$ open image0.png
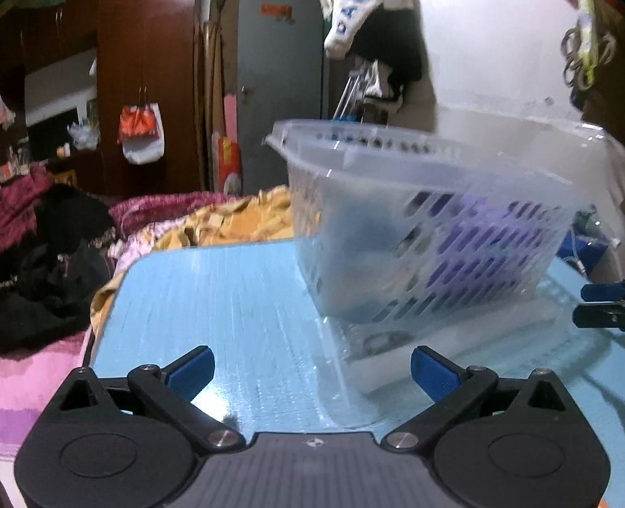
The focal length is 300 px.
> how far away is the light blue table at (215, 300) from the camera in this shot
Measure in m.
0.24 metres.
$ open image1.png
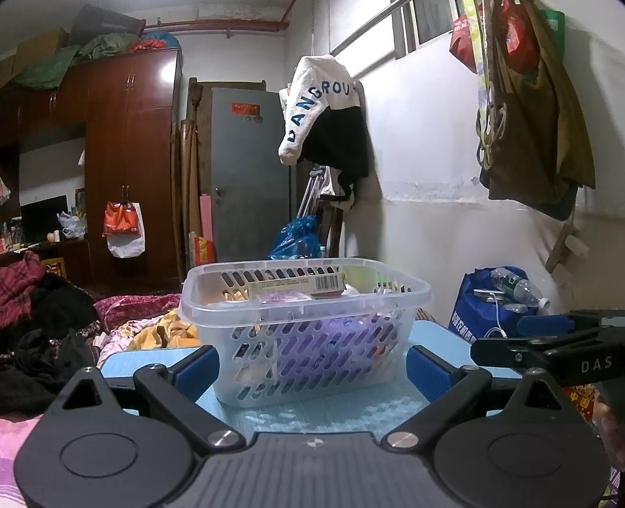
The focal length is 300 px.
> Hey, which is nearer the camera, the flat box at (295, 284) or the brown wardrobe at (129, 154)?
The flat box.
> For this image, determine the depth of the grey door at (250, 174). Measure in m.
2.69 metres.
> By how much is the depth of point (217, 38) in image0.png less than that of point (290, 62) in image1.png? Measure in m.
0.51 metres.
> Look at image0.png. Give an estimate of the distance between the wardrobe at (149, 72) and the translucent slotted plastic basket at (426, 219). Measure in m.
2.35 metres.
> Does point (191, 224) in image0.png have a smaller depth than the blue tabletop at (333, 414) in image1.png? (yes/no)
No.
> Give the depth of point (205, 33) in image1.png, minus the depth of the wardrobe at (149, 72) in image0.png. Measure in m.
0.73 metres.
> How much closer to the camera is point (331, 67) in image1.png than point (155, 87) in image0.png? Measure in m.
0.39 metres.
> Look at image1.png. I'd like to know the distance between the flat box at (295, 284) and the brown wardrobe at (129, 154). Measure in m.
2.33 metres.
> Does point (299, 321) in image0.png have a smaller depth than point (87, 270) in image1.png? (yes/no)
Yes.
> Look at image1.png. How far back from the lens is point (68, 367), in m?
0.71 metres.
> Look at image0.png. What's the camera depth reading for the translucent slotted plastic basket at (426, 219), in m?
0.16 metres.
